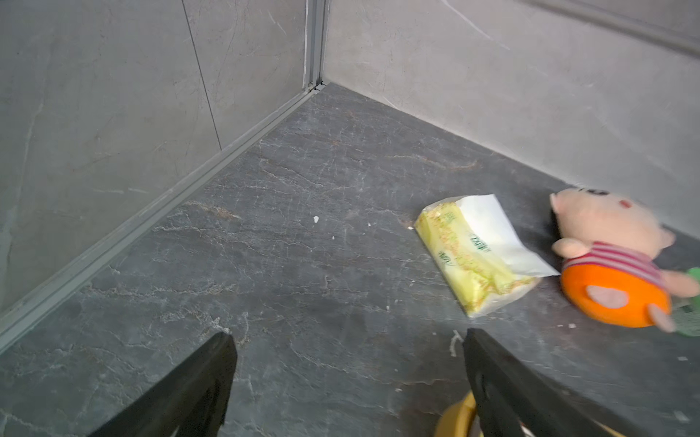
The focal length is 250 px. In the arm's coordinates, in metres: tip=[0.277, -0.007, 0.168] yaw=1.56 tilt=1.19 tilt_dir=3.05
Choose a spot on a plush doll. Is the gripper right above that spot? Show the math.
Plush doll: at (613, 234)
Going straight down, the gripper lands at: (315, 396)
Error right in the picture ≈ 0.339 m
Error up in the picture ≈ 0.148 m
Picture right, in the arm's axes = (cos(yaw), sin(yaw)) = (cos(1.56), sin(1.56)) = (0.011, 1.000)
Picture up, in the arm's axes = (-sin(yaw), cos(yaw)) = (-1.000, 0.011)
Move = error right · picture right + error up · picture up = 0.339 · (0.011, 1.000) + 0.148 · (-1.000, 0.011) = (-0.144, 0.341) m
Goal = tip + move = (0.277, -0.007) + (-0.144, 0.341) = (0.133, 0.334) m
Distance to move = √((-0.144)² + 0.341²) = 0.370 m
Lined up (within 0.02 m)? 0.370 ≥ 0.02, so no
